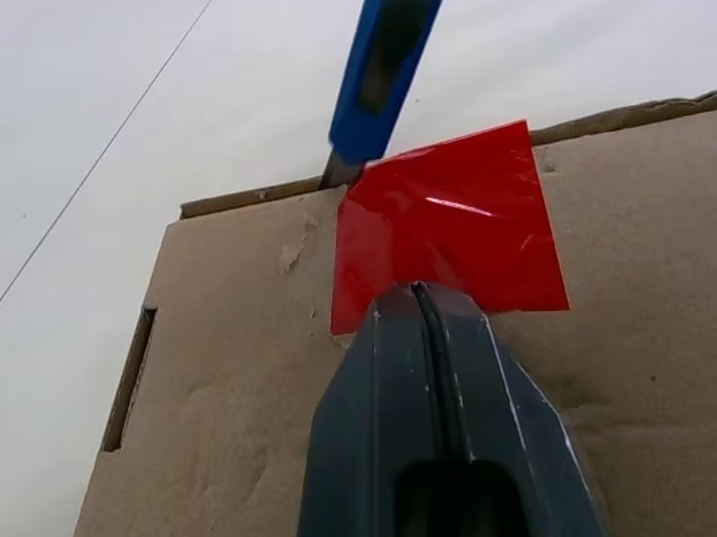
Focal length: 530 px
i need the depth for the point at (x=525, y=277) ~9.9 cm
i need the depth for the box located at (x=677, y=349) ~8.7 cm
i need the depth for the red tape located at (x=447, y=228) ~10.9 cm
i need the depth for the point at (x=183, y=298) ~13.0 cm
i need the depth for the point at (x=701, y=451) ~7.7 cm
